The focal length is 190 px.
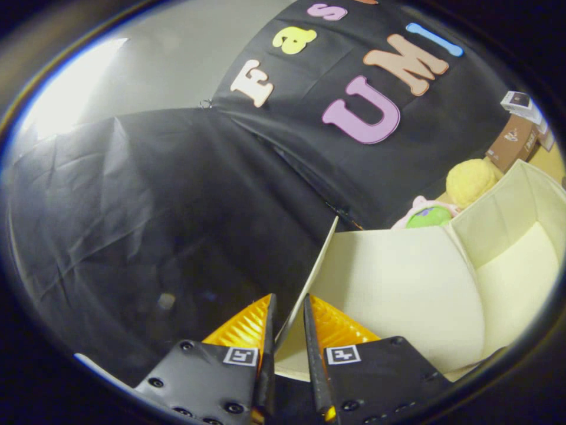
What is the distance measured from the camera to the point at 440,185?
673 mm

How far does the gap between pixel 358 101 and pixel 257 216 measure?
0.759 m

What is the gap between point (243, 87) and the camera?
0.969 m

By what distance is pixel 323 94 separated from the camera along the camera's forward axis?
2.530 ft

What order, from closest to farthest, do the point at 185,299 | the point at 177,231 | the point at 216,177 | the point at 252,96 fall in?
the point at 185,299, the point at 177,231, the point at 216,177, the point at 252,96

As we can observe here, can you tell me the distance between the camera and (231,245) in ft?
2.067

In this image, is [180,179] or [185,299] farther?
[180,179]

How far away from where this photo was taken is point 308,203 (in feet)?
3.077

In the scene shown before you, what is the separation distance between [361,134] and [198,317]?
1034mm

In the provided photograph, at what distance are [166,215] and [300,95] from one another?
2.933ft

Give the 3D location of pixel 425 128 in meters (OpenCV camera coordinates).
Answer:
(0.612, -0.433, 0.591)

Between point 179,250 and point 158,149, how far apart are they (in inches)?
20.08

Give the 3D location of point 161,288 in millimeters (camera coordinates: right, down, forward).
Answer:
(-341, 237, 420)

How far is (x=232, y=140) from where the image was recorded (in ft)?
3.157

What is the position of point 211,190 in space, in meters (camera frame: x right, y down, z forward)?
(-0.277, -0.099, 0.708)

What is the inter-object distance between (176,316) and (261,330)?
0.480 meters

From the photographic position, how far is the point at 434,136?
1.924 ft

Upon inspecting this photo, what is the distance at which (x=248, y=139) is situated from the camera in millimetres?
1011

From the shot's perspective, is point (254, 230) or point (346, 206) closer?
point (254, 230)

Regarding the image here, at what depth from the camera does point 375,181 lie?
2.848 feet

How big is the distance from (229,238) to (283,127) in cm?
75.7

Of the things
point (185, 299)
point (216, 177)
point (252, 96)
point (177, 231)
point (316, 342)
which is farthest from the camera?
point (252, 96)

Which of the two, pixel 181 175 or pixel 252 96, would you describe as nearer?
pixel 181 175
